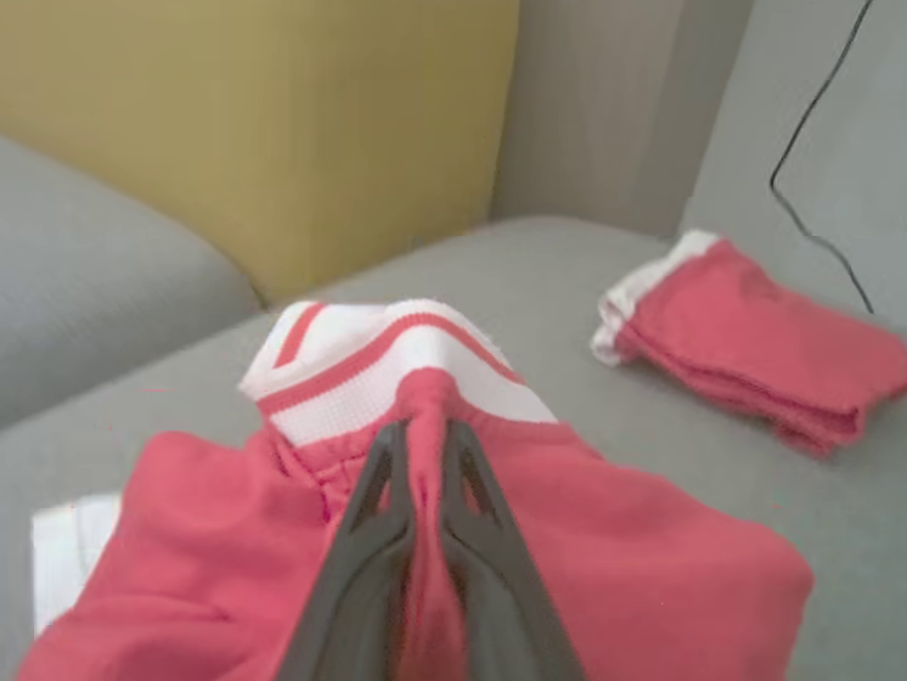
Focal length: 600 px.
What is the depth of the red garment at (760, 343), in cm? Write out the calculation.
Actual size ≈ 15.7 cm
Edges: (620, 281), (889, 401)
Apparent size = √((889 - 620)² + (401 - 281)²) = 295 px
Distance = focal length · actual size / apparent size = 600 · 15.7 / 295 = 31.9 cm
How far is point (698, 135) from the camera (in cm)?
72.4
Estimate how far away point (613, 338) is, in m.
0.36
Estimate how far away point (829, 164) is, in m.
0.75
